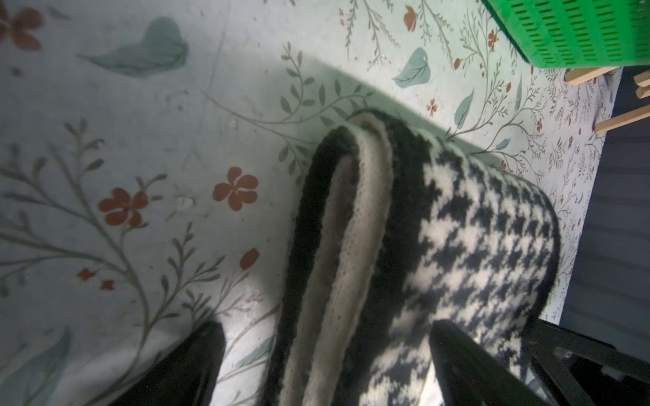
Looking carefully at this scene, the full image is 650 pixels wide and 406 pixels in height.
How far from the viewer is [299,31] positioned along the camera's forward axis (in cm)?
9.6

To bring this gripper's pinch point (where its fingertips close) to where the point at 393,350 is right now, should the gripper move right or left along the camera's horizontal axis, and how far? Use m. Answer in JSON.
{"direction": "right", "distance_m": 0.027}

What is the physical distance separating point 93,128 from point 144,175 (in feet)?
0.06

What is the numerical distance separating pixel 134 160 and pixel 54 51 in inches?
1.20

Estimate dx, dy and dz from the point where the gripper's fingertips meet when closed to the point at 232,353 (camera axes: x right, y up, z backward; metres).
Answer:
(-0.042, -0.013, -0.007)

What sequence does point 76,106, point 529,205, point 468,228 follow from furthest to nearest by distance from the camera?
point 529,205 → point 468,228 → point 76,106

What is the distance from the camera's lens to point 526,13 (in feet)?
0.49

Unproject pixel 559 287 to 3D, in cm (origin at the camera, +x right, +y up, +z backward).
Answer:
(42.3, -14.4, -41.0)

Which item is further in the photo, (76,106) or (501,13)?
(501,13)

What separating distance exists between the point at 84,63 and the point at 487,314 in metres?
0.20

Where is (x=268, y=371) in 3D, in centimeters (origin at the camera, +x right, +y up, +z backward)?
(-2.8, -8.0, -11.4)

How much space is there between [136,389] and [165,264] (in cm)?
3.5

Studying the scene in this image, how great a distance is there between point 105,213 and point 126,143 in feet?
0.07

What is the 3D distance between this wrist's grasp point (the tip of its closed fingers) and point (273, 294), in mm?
30

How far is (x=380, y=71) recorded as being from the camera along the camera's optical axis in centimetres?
12.2

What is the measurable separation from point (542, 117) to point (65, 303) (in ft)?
1.27

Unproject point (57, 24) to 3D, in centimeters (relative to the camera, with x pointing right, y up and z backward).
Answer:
(-7.2, 4.5, -6.2)

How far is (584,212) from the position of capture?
1.381ft

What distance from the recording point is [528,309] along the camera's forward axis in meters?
0.17

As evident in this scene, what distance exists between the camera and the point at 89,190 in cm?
7.0

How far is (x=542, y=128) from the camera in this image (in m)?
0.25

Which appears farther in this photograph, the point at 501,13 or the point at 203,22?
the point at 501,13

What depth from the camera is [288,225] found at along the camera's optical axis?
0.11 meters

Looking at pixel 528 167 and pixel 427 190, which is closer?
pixel 427 190

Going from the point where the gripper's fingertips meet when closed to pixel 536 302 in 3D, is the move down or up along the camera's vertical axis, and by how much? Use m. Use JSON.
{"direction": "down", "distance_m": 0.022}

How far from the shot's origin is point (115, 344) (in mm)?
80

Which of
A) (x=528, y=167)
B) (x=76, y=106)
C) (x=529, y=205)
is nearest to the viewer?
(x=76, y=106)
